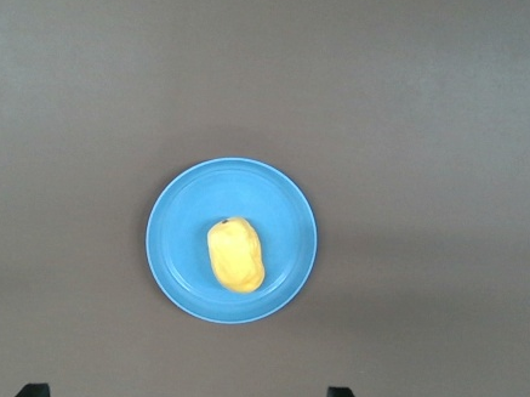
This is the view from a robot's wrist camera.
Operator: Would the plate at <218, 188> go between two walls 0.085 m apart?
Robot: No
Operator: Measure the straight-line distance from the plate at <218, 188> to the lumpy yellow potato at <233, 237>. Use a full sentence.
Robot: The 3D distance between the plate at <218, 188> and the lumpy yellow potato at <233, 237> comes to 0.063 m.
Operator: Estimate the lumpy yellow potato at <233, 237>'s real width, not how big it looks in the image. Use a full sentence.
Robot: The lumpy yellow potato at <233, 237> is roughly 0.059 m across.
